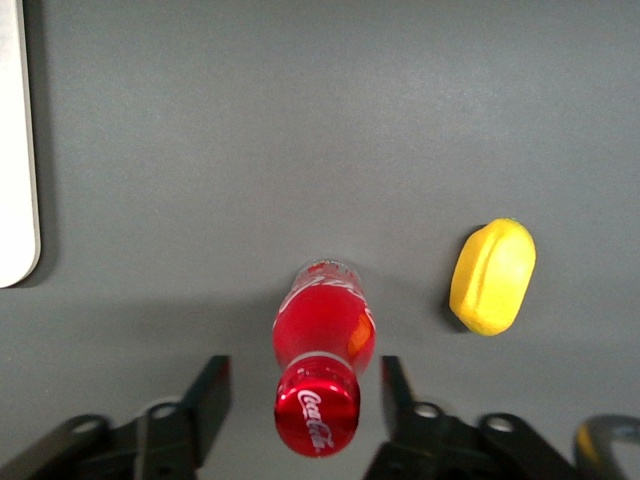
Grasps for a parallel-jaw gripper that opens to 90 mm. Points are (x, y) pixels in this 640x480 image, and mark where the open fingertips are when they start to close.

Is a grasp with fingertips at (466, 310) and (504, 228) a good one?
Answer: No

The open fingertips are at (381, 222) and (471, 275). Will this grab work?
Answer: No

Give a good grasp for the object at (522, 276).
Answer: [[453, 325], [510, 217]]

